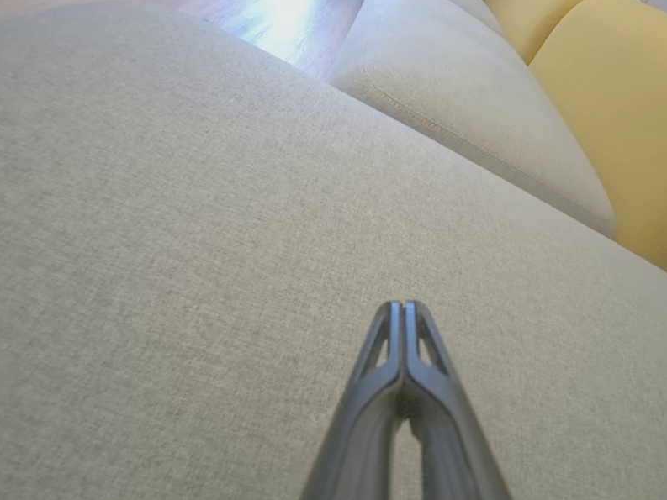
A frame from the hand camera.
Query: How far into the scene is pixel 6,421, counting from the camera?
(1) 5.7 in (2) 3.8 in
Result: 1
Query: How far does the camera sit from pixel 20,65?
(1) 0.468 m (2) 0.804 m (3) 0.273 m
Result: 3
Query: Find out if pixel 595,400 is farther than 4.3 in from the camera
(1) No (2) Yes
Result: 2
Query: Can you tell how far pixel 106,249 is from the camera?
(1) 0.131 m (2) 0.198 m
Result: 2
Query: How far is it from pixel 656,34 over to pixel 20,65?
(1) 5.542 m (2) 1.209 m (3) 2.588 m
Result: 2
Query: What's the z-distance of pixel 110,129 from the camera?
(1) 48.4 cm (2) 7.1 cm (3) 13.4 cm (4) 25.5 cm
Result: 4
